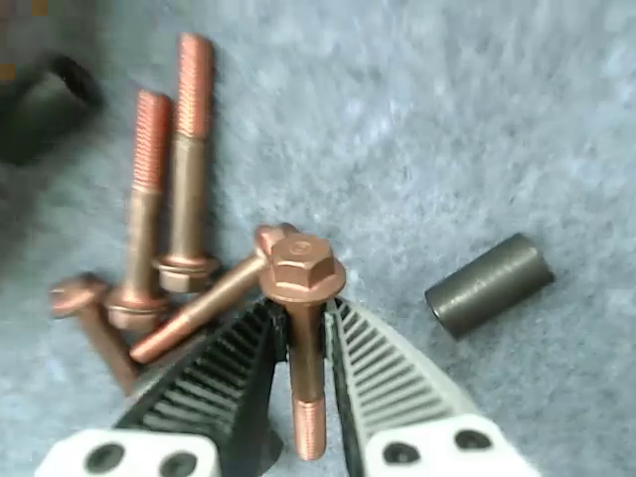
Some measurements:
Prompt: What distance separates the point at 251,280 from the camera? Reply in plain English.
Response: Looking through the camera, the point at 251,280 is about 5.6 inches away.

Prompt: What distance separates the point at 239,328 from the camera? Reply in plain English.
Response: Looking through the camera, the point at 239,328 is about 4.4 inches away.

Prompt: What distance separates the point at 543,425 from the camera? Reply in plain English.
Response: Looking through the camera, the point at 543,425 is about 6.1 inches away.

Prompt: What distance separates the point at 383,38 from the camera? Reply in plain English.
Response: Looking through the camera, the point at 383,38 is about 5.0 inches away.

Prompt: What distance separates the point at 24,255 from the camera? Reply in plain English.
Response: Looking through the camera, the point at 24,255 is about 6.2 inches away.

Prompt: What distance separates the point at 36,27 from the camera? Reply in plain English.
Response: Looking through the camera, the point at 36,27 is about 5.3 inches away.

